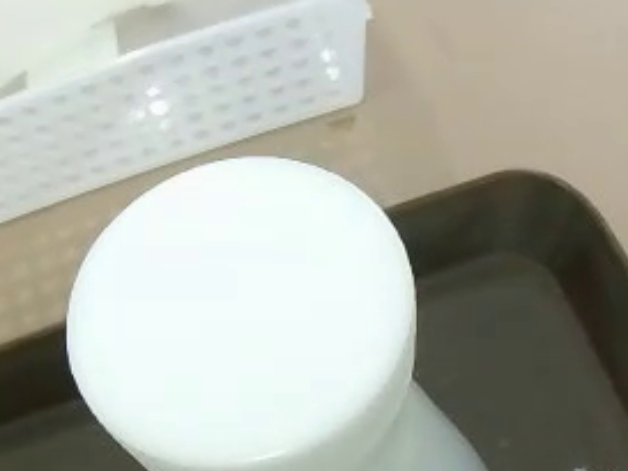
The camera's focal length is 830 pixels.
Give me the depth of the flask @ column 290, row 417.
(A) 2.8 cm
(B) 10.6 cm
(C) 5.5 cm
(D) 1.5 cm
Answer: B
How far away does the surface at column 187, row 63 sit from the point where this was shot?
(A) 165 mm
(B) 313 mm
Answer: B
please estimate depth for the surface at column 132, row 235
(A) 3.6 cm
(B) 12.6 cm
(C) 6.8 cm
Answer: B
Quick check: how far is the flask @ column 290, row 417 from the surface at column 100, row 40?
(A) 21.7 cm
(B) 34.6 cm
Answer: B
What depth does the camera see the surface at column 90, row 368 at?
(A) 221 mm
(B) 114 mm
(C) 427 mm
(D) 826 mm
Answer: B
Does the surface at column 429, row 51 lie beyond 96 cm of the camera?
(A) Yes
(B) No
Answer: B
